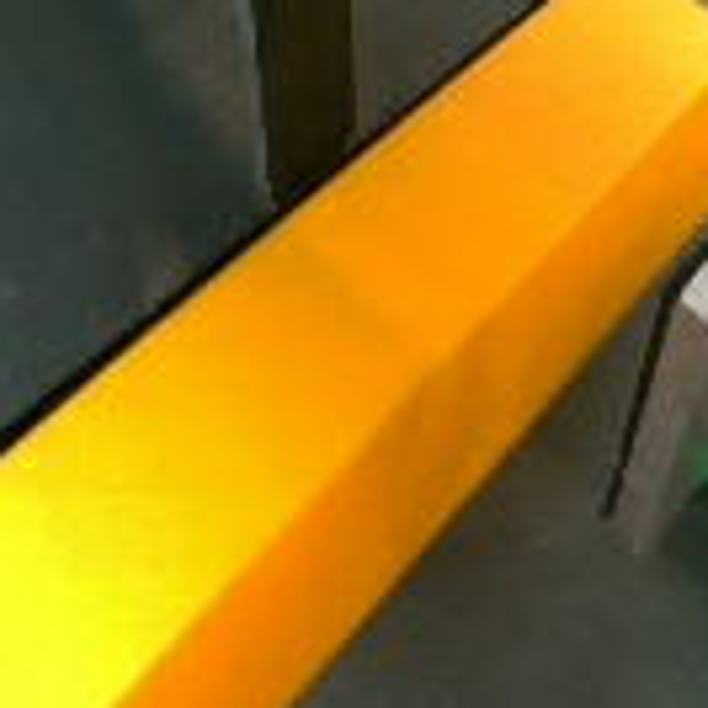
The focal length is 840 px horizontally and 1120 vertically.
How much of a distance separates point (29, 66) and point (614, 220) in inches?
4.54

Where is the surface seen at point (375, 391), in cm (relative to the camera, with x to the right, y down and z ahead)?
(0.3, 0.4, 12.7)

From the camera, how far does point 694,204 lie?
19.2cm

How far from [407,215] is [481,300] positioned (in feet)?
0.07

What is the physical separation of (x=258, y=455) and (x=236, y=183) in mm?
79

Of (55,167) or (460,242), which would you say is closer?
(460,242)

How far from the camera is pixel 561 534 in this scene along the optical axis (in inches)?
6.12

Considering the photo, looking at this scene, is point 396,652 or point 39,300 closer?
point 396,652

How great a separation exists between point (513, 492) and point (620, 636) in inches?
1.17

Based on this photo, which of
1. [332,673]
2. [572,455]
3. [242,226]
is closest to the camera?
[332,673]

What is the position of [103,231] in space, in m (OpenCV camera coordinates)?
(-0.050, -0.018, 0.175)

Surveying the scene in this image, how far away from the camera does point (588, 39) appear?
175mm

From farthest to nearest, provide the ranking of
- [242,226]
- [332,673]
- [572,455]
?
[242,226] → [572,455] → [332,673]

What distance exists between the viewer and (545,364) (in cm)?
16.3

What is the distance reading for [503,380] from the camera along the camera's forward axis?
15.1 cm

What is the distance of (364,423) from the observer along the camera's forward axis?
0.408 ft

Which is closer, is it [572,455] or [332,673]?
[332,673]

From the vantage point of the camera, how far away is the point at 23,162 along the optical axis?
169 mm

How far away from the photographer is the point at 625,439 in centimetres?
12.7

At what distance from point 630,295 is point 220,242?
9.1 cm

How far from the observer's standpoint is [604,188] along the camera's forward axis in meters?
0.15

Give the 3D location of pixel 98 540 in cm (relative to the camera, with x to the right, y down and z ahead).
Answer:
(-3.5, 1.9, 11.6)

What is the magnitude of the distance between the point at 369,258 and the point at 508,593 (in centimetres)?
5.2
